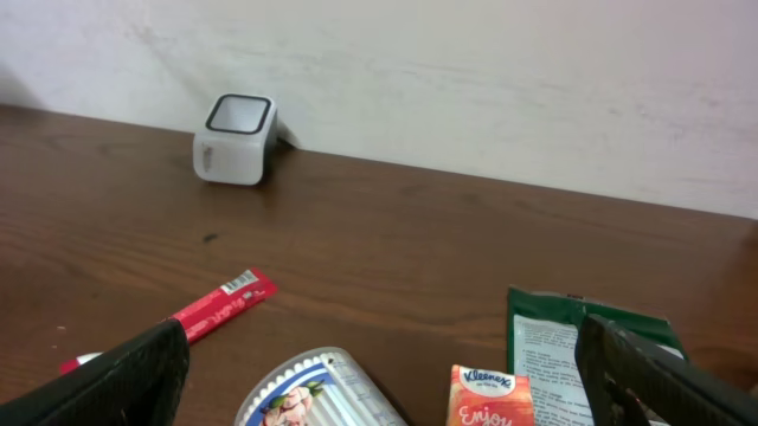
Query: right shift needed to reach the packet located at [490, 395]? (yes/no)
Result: Yes
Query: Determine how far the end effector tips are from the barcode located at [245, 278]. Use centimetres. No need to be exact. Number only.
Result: 27
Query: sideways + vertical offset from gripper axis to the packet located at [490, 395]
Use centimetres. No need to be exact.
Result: right: 7, then down: 13
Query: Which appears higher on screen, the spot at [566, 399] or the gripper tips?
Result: The gripper tips
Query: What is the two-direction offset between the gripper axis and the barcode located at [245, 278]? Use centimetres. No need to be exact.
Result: left: 12, then down: 12
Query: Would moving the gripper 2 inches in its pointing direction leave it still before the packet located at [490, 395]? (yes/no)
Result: Yes
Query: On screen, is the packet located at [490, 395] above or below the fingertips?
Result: Below
